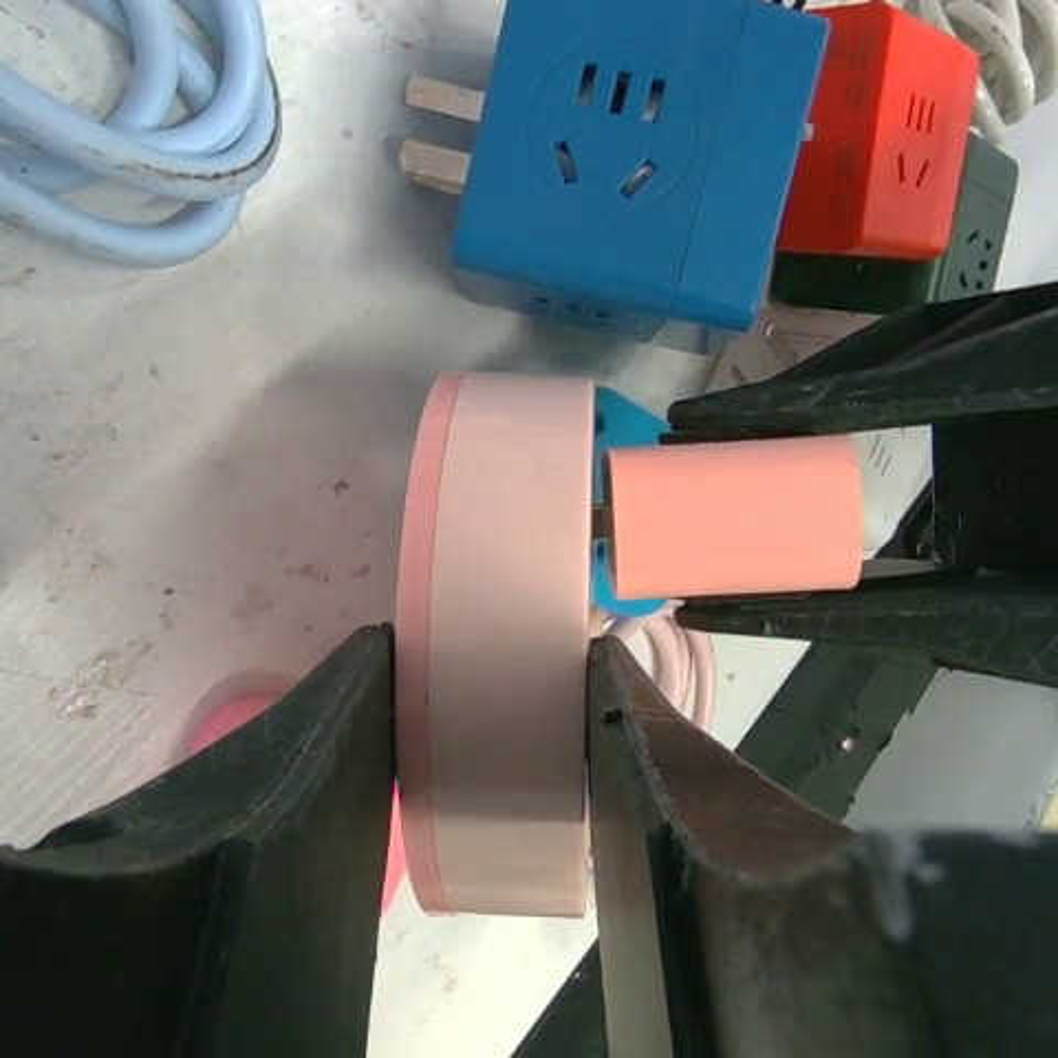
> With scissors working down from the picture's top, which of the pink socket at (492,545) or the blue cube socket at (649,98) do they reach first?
The blue cube socket
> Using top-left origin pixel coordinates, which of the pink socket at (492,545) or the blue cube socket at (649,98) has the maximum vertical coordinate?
The pink socket
